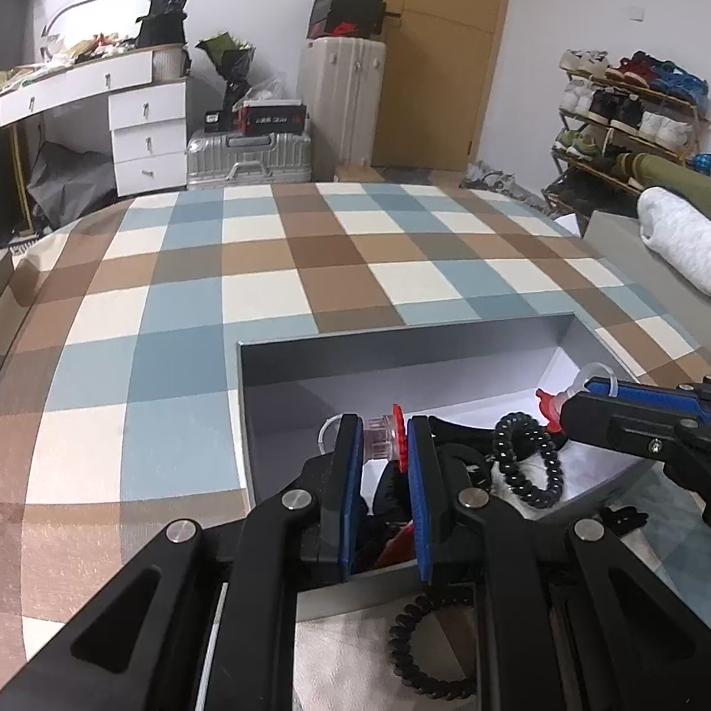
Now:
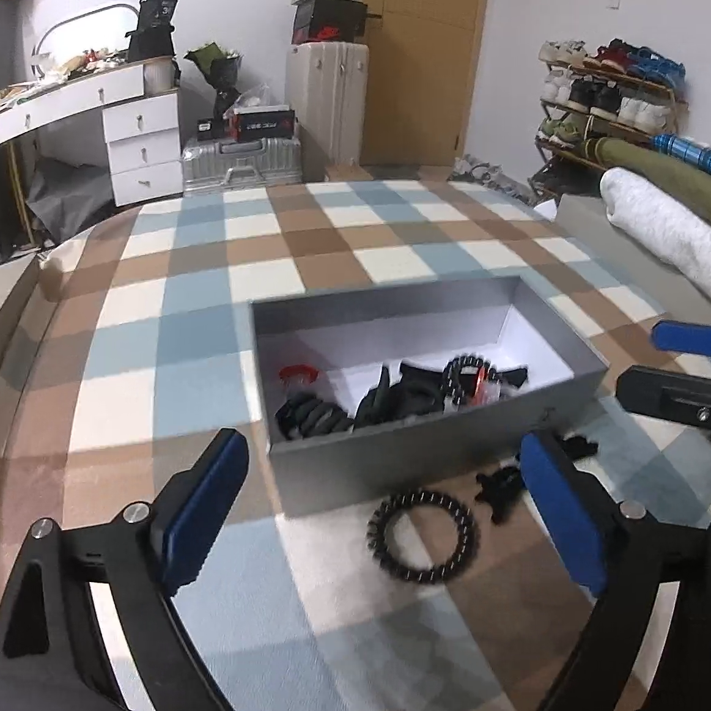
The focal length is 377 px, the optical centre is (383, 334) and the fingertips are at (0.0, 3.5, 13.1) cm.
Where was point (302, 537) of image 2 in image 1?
[310, 643]
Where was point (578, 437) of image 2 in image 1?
[628, 507]
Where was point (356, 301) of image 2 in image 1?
[378, 343]
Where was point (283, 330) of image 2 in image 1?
[281, 379]
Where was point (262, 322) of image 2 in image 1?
[254, 369]
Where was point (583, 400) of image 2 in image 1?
[642, 472]
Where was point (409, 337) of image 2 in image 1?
[440, 383]
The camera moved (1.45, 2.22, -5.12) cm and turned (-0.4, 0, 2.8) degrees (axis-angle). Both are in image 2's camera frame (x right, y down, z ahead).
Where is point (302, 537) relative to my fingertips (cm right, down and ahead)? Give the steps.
Same point in image 1: (310, 643)
Lens distortion: too large to triangulate
Depth by eye ≈ 15.9 cm
Right of the camera ≈ -3.8 cm
Down from the camera ≈ 9.7 cm
Offset = (right, down, depth) - fingertips = (-3.8, 9.7, 15.9) - (0.0, 3.5, 13.1) = (-3.8, 6.2, 2.8) cm
Between the fingers? no
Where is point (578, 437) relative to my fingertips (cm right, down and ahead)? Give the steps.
Same point in image 1: (628, 507)
Lens distortion: too large to triangulate
Depth by eye ≈ 20.6 cm
Right of the camera ≈ 12.1 cm
Down from the camera ≈ 6.4 cm
Offset = (right, down, depth) - fingertips = (12.1, 6.4, 20.6) - (0.0, 3.5, 13.1) = (12.1, 2.9, 7.5) cm
Between the fingers? no
